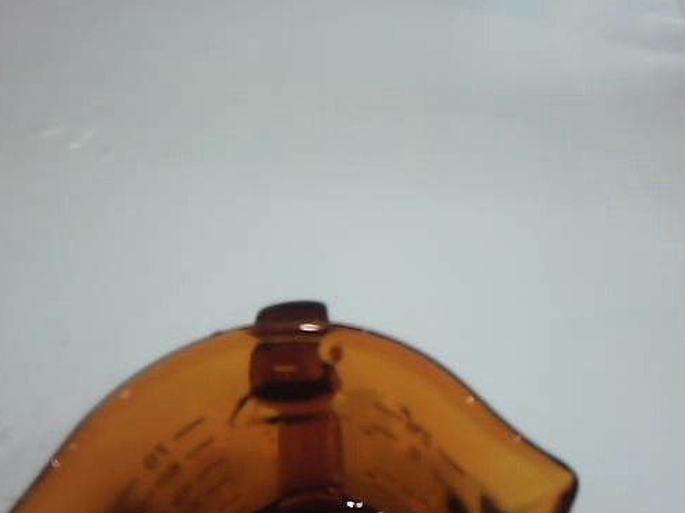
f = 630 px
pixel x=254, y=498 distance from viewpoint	10.9 cm
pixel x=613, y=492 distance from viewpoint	13.2 cm
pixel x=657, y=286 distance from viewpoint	17.1 cm
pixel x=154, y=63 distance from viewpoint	27.5 cm
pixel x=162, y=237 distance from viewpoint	19.7 cm
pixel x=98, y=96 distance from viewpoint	25.8 cm
